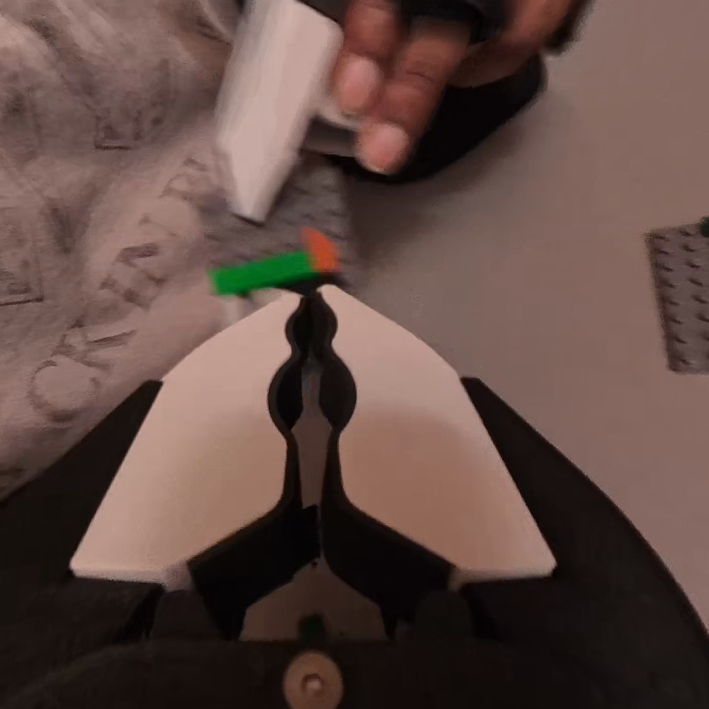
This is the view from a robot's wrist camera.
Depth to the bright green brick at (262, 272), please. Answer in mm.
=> ~148 mm
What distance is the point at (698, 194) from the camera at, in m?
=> ~0.216 m
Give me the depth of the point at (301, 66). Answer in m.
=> ~0.127 m
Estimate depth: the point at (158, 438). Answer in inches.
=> ~3.2 in
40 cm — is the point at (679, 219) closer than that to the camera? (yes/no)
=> yes
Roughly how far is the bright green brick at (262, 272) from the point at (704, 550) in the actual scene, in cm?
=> ~14.8 cm
